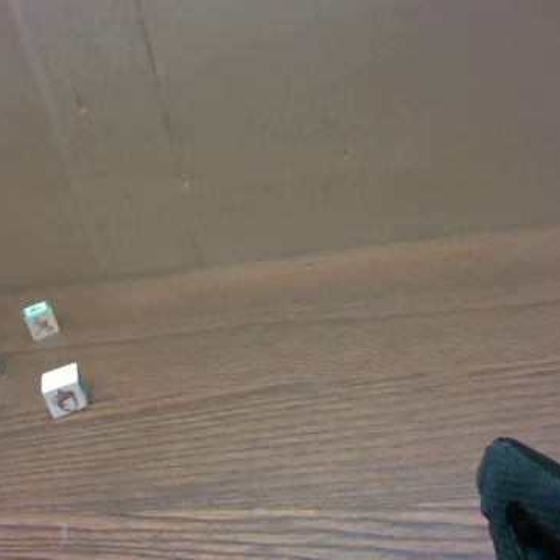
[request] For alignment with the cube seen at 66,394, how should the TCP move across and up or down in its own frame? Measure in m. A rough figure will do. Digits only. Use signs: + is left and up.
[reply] (+0.15, -0.19)
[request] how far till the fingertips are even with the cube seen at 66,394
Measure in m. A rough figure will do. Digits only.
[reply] 0.27
